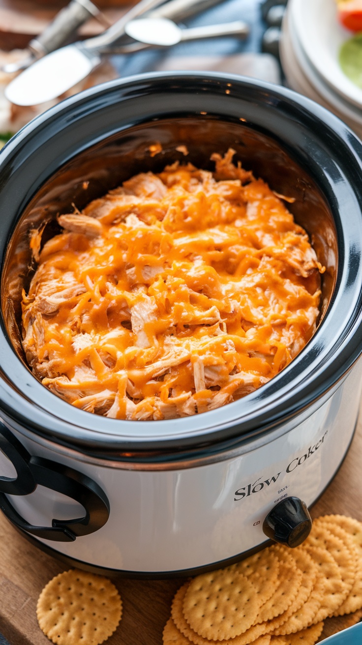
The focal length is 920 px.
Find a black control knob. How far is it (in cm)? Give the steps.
Location: (288, 522)
Edge pixels: (275, 541), (303, 502)
Size in pixels = √((303 − 275)² + (541 − 502)²) = 48 px
True size ≈ 2.9 cm
Distance = focal length × true size ÷ size in pixels = 920 × 2.9 ÷ 48 = 55.6 cm
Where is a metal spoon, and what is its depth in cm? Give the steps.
Location: (177, 35)
Edge pixels: (126, 31), (248, 31)
Size in pixels = 248 − 126 = 122 px
True size ≈ 11.3 cm
Distance = focal length × true size ÷ size in pixels = 920 × 11.3 ÷ 122 = 85.2 cm
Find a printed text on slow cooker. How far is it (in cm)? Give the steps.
Location: (274, 478)
Edge pixels: (234, 500), (327, 431)
Size in pixels = √((327 − 234)² + (500 − 431)²) = 116 px
True size ≈ 6.6 cm
Distance = focal length × true size ÷ size in pixels = 920 × 6.6 ÷ 116 = 52.3 cm
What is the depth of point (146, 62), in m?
0.867
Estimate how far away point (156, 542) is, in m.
0.536
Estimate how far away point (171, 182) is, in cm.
65.5
